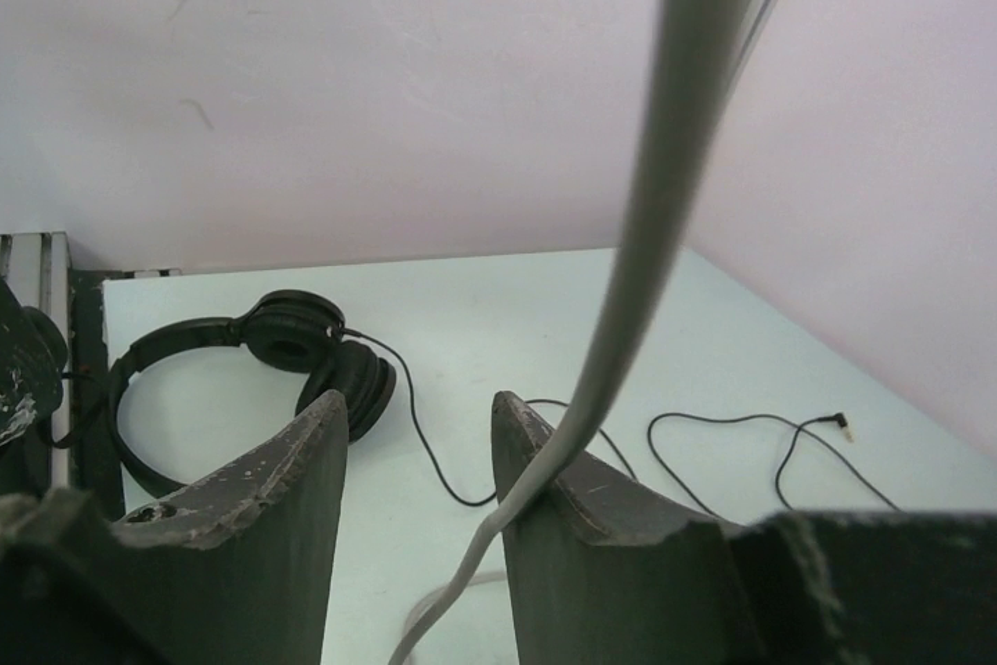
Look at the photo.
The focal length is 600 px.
Question: Would the fingertips stop short of being level with the small black headphones if the gripper moved 0.4 m the way it points? True or false?
Answer: False

Question: Express, in the camera's frame, the shift needed to bring the small black headphones @ <290, 329> to the location of the padded black ear cup @ <355, 373>: left/right, up/down, forward/back.
Answer: Right: 0.048 m, then down: 0.028 m, then back: 0.035 m

